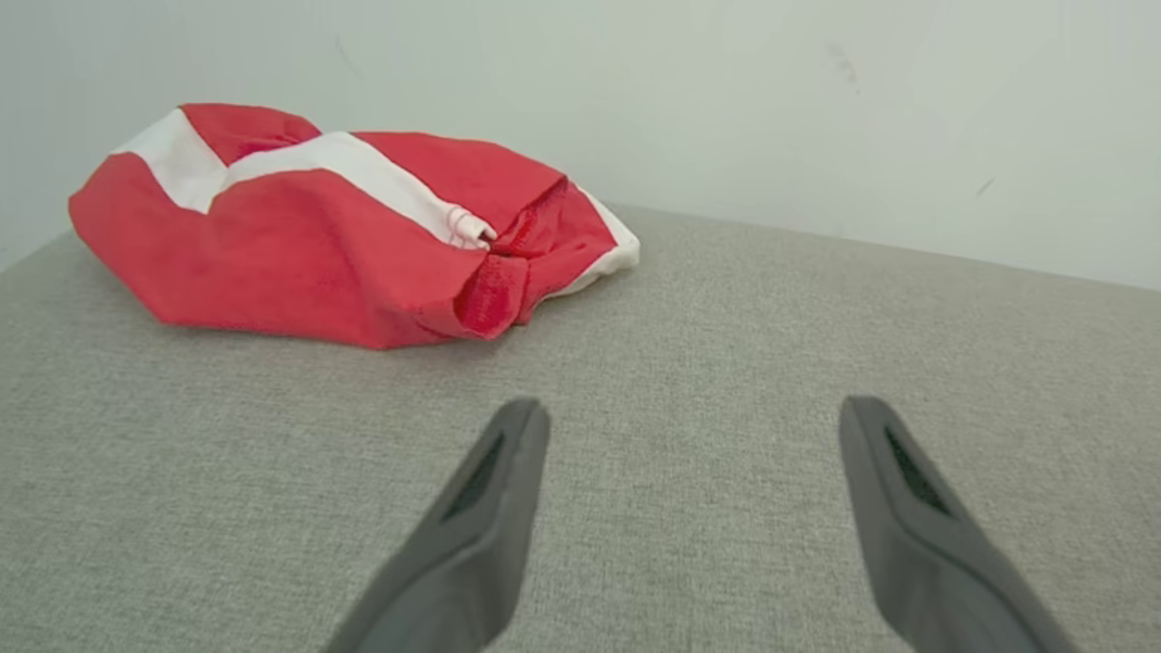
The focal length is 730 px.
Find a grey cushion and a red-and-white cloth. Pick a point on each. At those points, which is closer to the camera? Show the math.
Grey cushion: at (61, 528), depth ≈ 20.0 cm
Red-and-white cloth: at (274, 227), depth ≈ 28.1 cm
Compare the depths: 20.0 < 28.1
Answer: grey cushion
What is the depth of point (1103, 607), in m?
0.23
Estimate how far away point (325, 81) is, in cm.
63.3
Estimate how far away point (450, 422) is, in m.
0.25
